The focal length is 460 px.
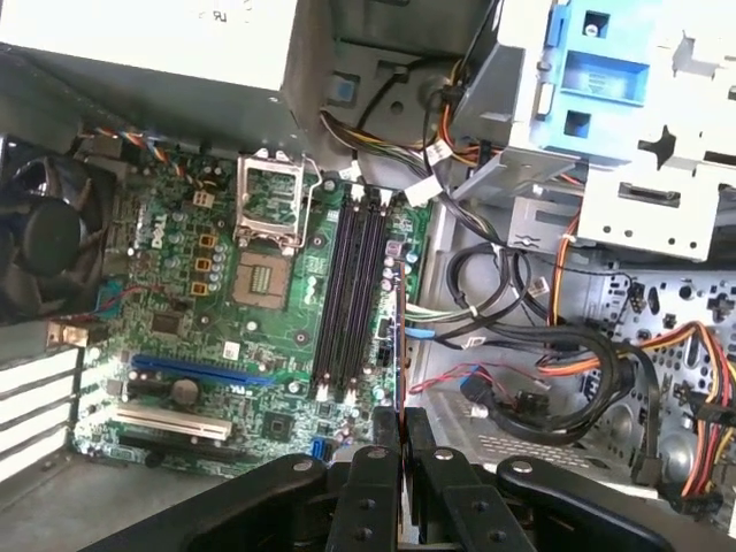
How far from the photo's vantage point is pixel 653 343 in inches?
11.21

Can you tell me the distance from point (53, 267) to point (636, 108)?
0.31 metres

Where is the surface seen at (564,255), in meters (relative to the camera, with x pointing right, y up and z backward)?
(0.129, 0.016, -0.298)

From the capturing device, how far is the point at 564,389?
363 mm

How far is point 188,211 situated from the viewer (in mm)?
345

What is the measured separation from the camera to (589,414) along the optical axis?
0.25 meters

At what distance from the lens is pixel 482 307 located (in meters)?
0.30

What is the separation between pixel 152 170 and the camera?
13.60 inches

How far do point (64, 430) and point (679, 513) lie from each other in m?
0.41

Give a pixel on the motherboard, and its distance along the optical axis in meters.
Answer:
(173, 321), 0.348 meters

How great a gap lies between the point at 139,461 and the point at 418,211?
11.51 inches

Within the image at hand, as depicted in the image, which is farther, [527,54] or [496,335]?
[496,335]

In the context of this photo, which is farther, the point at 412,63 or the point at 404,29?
the point at 412,63

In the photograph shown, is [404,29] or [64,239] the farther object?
[404,29]

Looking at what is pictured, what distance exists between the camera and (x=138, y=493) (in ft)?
1.05

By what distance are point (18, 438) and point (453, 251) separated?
0.33m

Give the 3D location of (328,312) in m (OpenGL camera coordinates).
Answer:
(-0.030, -0.024, -0.344)

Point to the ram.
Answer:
[399, 357]

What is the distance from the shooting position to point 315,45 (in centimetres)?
26.5
